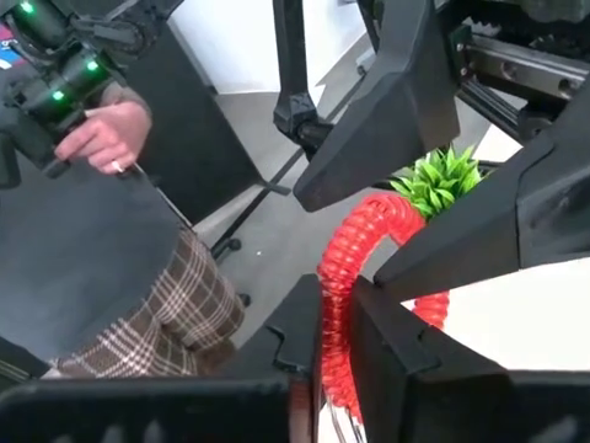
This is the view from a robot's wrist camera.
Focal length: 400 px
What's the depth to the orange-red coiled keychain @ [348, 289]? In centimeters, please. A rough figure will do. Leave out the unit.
10
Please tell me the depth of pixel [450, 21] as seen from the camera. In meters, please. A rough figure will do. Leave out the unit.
0.13
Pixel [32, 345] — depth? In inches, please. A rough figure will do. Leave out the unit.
31
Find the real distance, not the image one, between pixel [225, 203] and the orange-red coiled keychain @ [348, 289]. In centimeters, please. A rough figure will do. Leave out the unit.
248
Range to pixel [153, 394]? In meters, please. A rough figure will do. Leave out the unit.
0.03
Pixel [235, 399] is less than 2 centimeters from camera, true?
No.
